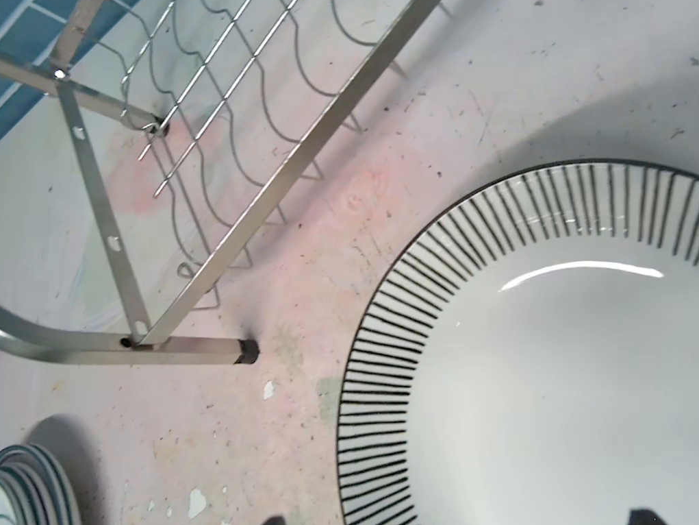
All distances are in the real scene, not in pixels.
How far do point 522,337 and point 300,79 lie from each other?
0.831 ft

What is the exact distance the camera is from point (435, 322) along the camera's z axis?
21.5 cm

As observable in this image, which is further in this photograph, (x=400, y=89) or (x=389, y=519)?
(x=400, y=89)

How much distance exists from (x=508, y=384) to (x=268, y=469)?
7.37 inches

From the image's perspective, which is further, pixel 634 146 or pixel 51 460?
pixel 51 460

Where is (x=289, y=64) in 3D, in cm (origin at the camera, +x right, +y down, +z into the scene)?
(-4.1, -14.2, 37.3)

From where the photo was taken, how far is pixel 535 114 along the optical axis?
0.235m

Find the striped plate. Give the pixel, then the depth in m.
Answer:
(638, 411), 0.164 m

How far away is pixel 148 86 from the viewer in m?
0.514

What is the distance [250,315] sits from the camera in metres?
0.358

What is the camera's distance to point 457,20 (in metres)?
0.278

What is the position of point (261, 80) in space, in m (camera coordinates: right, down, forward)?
(-0.064, -0.134, 0.390)

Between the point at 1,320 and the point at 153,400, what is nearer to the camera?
the point at 1,320

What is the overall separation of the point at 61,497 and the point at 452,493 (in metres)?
0.350

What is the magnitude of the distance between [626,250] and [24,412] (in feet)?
1.966

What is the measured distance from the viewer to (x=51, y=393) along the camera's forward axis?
20.75 inches

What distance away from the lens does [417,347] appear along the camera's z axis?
0.219 m

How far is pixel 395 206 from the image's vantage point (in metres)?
0.287
